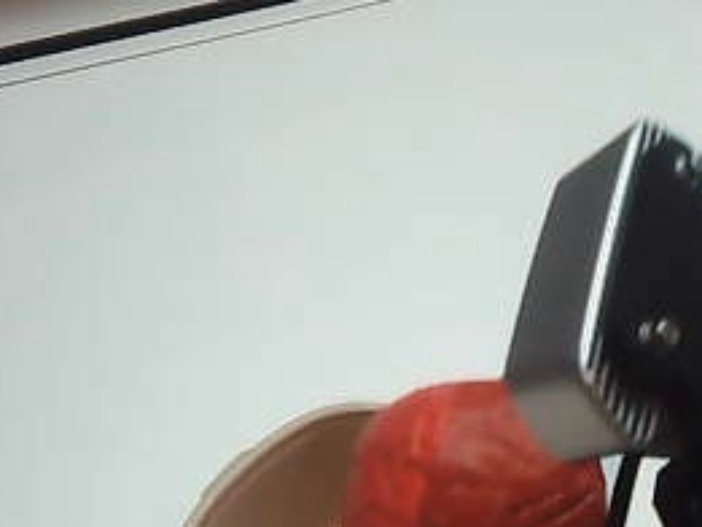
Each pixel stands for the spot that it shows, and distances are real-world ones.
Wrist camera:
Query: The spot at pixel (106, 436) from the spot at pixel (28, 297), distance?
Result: 0.081 metres
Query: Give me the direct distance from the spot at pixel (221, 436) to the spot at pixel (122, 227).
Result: 0.122 metres
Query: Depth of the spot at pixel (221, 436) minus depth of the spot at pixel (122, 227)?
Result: -0.077 metres
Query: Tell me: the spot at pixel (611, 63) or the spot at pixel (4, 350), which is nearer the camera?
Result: The spot at pixel (4, 350)
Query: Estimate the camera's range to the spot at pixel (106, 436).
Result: 0.469 metres
